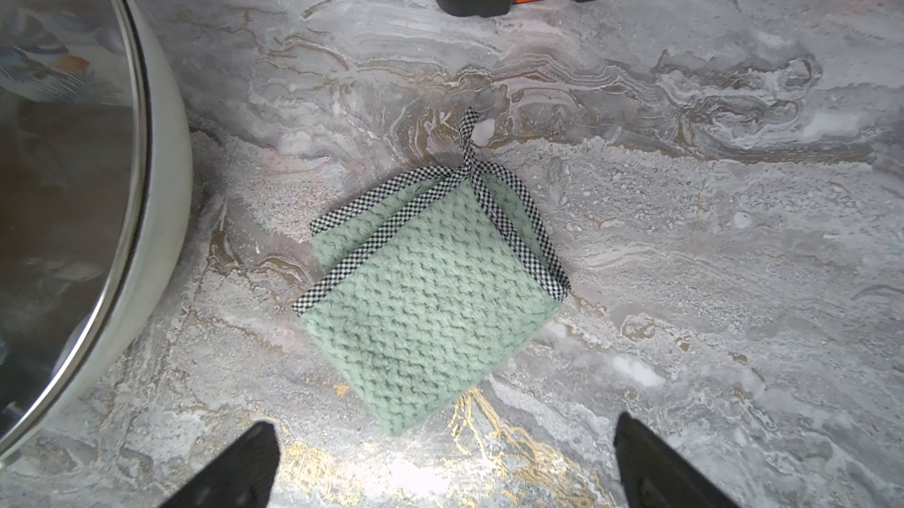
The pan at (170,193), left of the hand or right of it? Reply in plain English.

Left, as far as I can tell.

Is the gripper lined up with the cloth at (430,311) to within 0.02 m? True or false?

False

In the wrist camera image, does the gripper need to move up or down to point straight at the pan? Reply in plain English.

Needs to go up.

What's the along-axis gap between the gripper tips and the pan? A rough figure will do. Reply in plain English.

Close to 0.11 m.

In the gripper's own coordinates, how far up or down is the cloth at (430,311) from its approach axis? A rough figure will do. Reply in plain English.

Move the gripper 0.04 m down.

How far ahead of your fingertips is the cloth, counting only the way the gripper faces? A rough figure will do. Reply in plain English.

The cloth is 0.11 m ahead.

